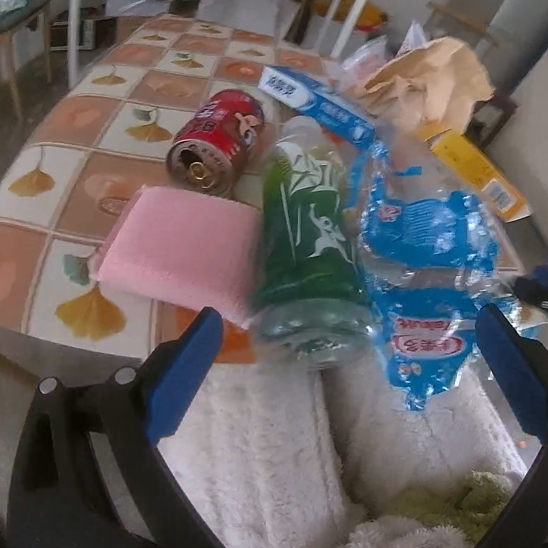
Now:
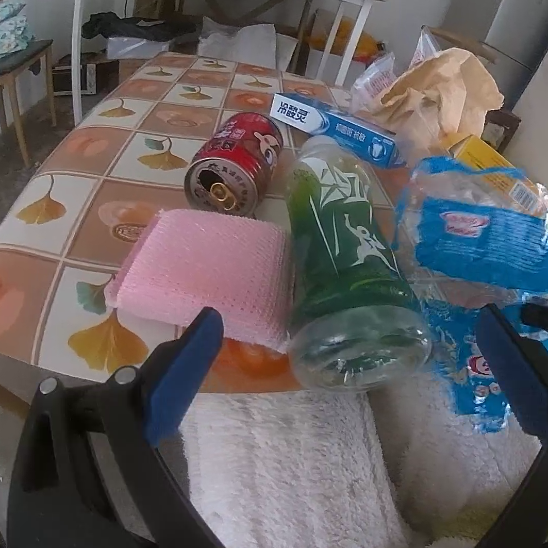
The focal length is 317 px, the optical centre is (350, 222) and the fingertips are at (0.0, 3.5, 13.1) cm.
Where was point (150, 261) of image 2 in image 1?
[131, 239]
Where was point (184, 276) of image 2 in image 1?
[161, 255]
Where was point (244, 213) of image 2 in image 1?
[221, 191]
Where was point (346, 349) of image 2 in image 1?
[299, 333]
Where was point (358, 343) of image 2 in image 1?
[309, 329]
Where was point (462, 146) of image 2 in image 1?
[439, 139]
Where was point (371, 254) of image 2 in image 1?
[329, 246]
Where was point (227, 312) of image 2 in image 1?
[200, 291]
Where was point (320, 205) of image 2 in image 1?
[289, 193]
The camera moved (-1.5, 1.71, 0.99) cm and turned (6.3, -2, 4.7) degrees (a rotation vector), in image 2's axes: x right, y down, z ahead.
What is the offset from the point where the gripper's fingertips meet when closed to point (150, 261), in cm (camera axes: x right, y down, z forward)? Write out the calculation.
Match in image 1: (131, 239)
Lens distortion: noticeable, but triangulation still works here
Without the rotation = (131, 239) rotated by (-6.3, 2, -4.7) degrees = (147, 291)
Disparity in y = 291 - 261 = 30 px
Pixels from centre = 291 - 222 = 69 px
Depth = (focal length × move down - pixels from centre × move ahead) / disparity = (317 × 1.71 - 69 × 0.99) / 30 = (542.07 - 68.31) / 30 = 473.76 / 30 = 15.8 cm
Right of the camera ≈ -11.7 cm
Down from the camera ≈ 2.3 cm
From the fingertips = (right, down, depth) - fingertips = (-11.7, 2.3, 15.8) - (0.0, 3.5, 13.1) = (-11.7, -1.2, 2.7) cm
Between the fingers? no
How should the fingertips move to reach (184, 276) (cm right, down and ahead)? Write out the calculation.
Match in image 1: (161, 255)
Lens distortion: noticeable, but triangulation still works here
Without the rotation = (161, 255) rotated by (-6.3, 2, -4.7) degrees = (177, 305)
Disparity in y = 305 - 276 = 29 px
Pixels from centre = 305 - 222 = 83 px
Depth = (focal length × move down - pixels from centre × move ahead) / disparity = (317 × 1.71 - 83 × 0.99) / 29 = (542.07 - 82.17) / 29 = 459.9 / 29 = 15.9 cm
Right of the camera ≈ -9.3 cm
Down from the camera ≈ 3.0 cm
From the fingertips = (right, down, depth) - fingertips = (-9.3, 3.0, 15.9) - (0.0, 3.5, 13.1) = (-9.3, -0.5, 2.8) cm
Between the fingers? no
